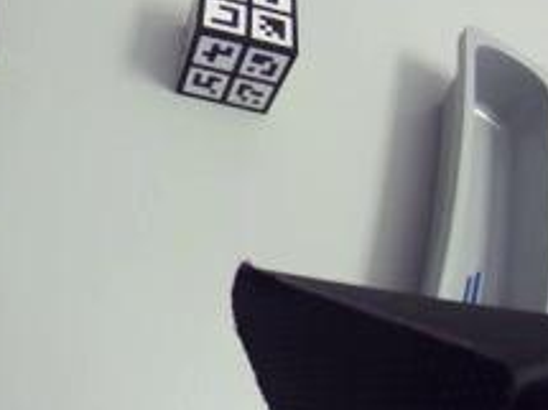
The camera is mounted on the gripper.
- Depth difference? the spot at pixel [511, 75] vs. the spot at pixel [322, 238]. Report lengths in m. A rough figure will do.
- 0.06 meters
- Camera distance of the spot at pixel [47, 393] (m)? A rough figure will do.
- 0.25 meters
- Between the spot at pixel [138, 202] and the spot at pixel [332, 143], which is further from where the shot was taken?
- The spot at pixel [332, 143]
